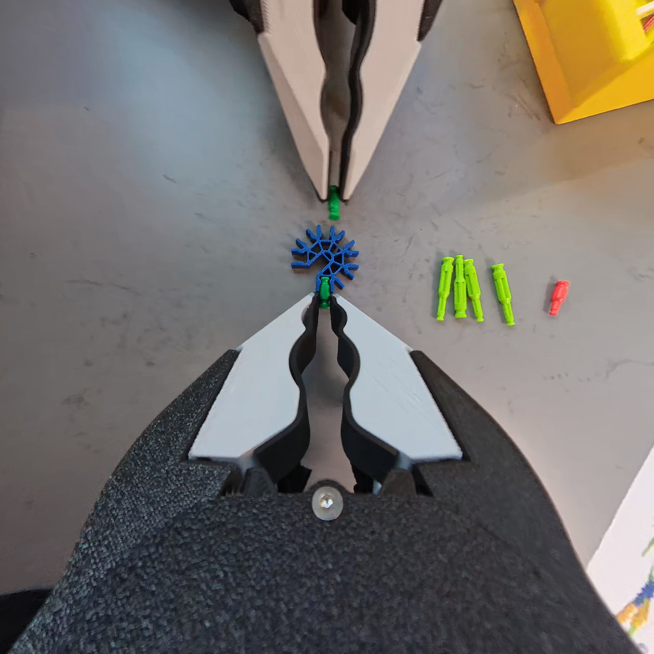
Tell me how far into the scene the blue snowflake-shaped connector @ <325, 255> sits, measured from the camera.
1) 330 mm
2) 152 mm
2
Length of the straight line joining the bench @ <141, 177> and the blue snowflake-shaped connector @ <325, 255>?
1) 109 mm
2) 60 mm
1
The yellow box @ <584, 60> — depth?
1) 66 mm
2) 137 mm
2
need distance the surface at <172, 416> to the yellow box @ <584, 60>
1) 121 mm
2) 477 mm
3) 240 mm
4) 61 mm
3
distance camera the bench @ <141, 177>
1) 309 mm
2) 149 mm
2
